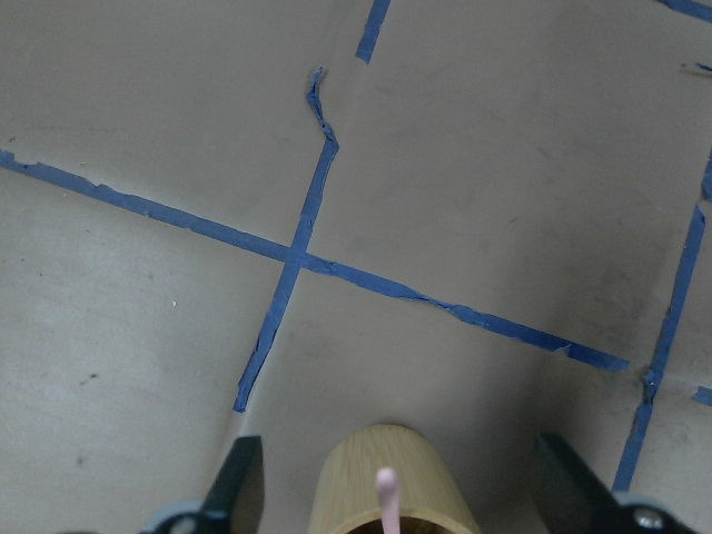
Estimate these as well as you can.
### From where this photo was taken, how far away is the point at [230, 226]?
32.2cm

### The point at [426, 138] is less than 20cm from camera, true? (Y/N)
N

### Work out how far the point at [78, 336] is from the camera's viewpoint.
31.7cm

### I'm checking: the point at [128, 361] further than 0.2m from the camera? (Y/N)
Y

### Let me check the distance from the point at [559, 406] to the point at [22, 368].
33.2cm

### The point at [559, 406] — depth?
31.7cm

